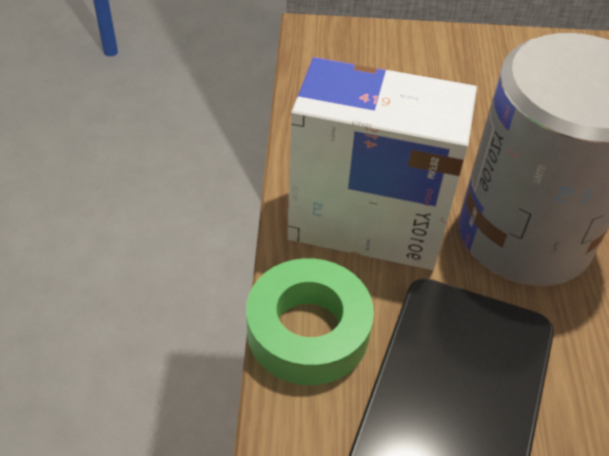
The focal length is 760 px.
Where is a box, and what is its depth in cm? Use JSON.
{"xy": [376, 161], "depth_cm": 35.4}
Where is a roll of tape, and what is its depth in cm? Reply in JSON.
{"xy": [308, 352], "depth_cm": 34.7}
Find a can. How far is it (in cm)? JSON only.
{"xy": [542, 163], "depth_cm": 33.5}
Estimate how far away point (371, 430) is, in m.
0.335
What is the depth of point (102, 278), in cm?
113.6
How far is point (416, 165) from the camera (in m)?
0.350
